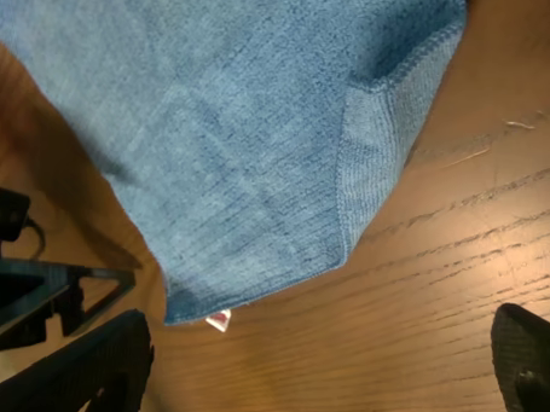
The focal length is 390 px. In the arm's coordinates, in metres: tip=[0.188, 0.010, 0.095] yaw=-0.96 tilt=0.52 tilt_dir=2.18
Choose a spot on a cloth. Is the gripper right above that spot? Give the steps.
Cloth: at (239, 88)
Where the gripper would land: (433, 184)
Error right in the picture: about -0.112 m
Error up in the picture: about 0.034 m
Picture right, in the arm's axes = (cos(yaw), sin(yaw)) = (cos(-0.96), sin(-0.96)) = (0.574, -0.819)
Picture up, in the arm's axes = (-sin(yaw), cos(yaw)) = (0.819, 0.574)
Move = error right * picture right + error up * picture up = -0.112 * (0.574, -0.819) + 0.034 * (0.819, 0.574) = (-0.036, 0.111) m
Target = tip + move = (0.188, 0.010) + (-0.036, 0.111) = (0.152, 0.121) m
Distance to move = sqrt((-0.036)^2 + 0.111^2) = 0.117 m
Lined up (within 0.02 m)? 0.117 >= 0.02, so no
